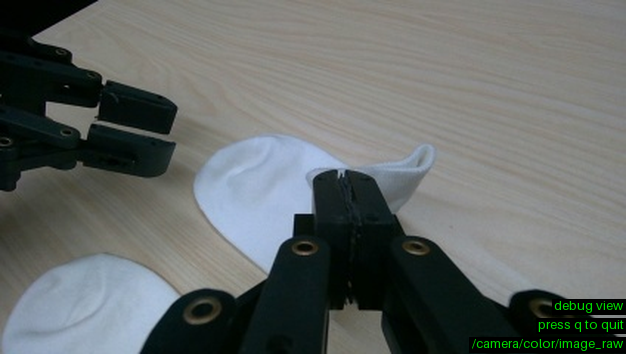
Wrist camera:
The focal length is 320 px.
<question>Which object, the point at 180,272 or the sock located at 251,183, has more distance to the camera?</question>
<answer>the sock located at 251,183</answer>
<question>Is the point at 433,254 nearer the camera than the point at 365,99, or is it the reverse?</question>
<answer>the point at 433,254</answer>
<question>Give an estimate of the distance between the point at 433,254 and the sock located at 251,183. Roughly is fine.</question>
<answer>6 inches</answer>
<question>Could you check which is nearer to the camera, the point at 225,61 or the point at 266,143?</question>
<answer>the point at 266,143</answer>
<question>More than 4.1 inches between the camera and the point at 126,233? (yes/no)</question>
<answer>yes</answer>
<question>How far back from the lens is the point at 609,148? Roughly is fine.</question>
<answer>7 inches</answer>
